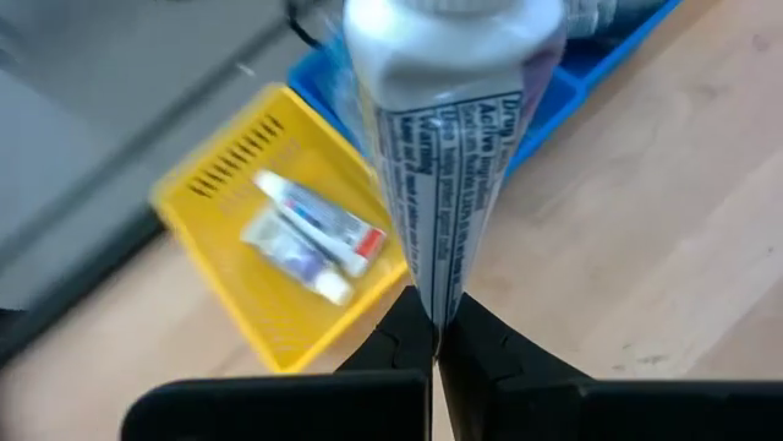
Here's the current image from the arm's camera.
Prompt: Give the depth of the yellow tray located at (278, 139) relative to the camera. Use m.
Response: About 0.283 meters

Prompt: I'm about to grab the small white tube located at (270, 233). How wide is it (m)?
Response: About 0.026 meters

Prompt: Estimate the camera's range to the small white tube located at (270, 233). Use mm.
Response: About 281 millimeters

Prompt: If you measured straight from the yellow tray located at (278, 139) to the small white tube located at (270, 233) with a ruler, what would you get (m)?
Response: About 0.068 meters

